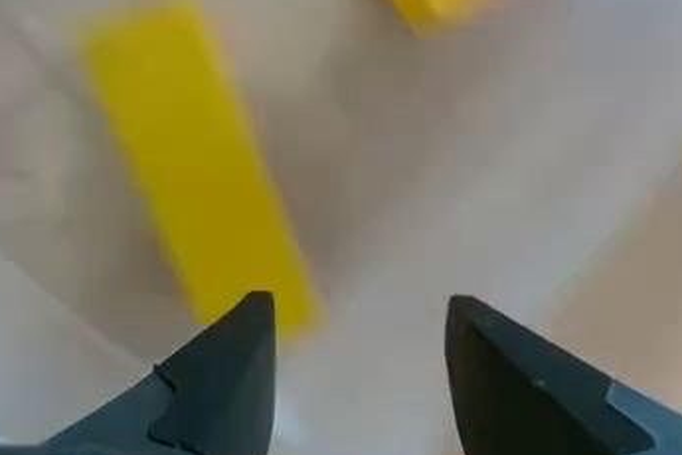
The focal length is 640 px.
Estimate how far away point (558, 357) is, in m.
0.079
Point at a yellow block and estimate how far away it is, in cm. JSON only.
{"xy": [151, 58], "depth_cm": 13.0}
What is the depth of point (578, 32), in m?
0.169
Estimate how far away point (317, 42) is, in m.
0.149
